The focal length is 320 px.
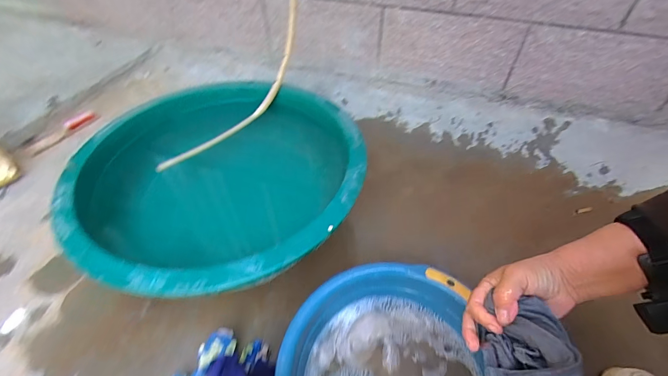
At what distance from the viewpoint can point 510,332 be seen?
12.53 inches

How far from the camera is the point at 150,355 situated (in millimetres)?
557

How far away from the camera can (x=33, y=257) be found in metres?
0.692

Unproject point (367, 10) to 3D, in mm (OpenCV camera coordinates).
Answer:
(107, -566, 1004)

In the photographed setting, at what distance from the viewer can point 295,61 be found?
114.6 centimetres

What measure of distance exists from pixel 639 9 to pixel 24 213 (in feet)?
5.176

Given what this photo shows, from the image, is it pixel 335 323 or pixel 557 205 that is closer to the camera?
pixel 335 323

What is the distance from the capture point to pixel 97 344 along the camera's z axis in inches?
22.71

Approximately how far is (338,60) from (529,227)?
0.805 meters

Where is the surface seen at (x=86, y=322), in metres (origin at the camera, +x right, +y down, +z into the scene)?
(-0.473, 0.257, 0.602)

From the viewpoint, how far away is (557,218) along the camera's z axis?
0.805 metres

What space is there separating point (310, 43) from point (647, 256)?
1052 millimetres

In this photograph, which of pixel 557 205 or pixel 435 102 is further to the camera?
pixel 435 102

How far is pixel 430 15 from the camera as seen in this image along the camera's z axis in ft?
2.951

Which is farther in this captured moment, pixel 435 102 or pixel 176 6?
pixel 176 6

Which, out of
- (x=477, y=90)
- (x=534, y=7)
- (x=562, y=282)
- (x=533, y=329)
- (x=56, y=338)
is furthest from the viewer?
(x=477, y=90)

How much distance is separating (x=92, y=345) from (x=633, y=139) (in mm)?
1434

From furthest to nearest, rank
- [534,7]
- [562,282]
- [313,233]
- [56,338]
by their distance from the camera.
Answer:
1. [534,7]
2. [56,338]
3. [313,233]
4. [562,282]

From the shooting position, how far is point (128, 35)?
1.397 meters

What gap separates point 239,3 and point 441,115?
0.771 metres

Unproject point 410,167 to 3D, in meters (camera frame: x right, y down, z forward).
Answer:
(0.215, -0.058, 0.885)

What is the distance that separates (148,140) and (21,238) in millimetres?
374

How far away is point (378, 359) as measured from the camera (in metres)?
0.516
